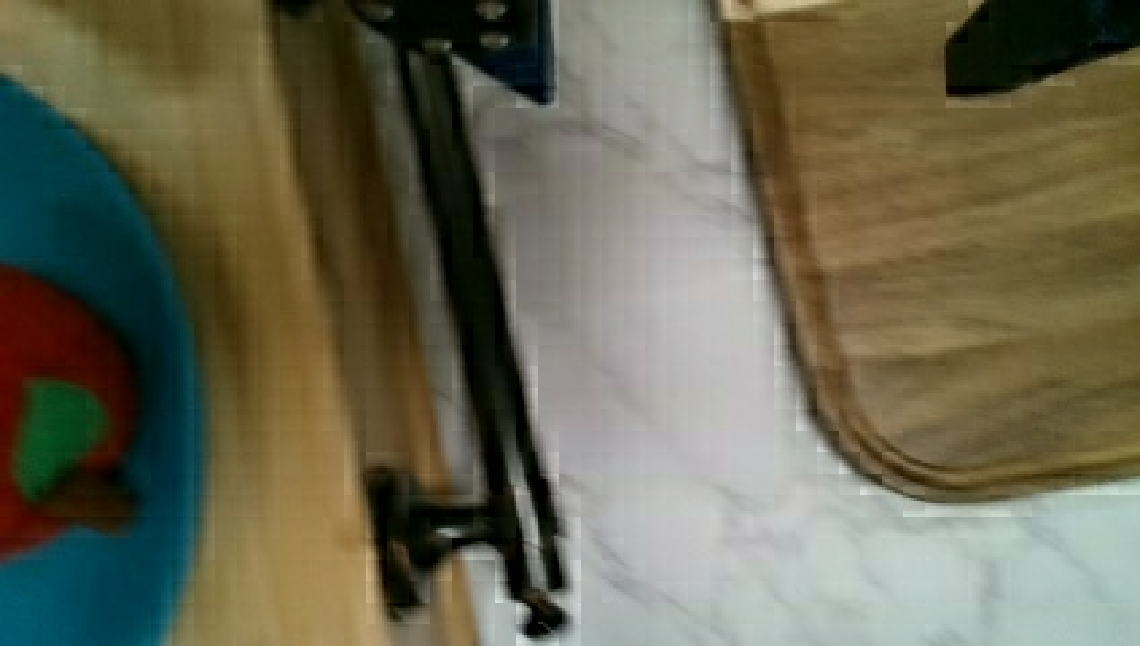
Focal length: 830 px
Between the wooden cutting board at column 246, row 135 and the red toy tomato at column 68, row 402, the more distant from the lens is the wooden cutting board.
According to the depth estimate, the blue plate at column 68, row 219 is 253 millimetres from the camera.
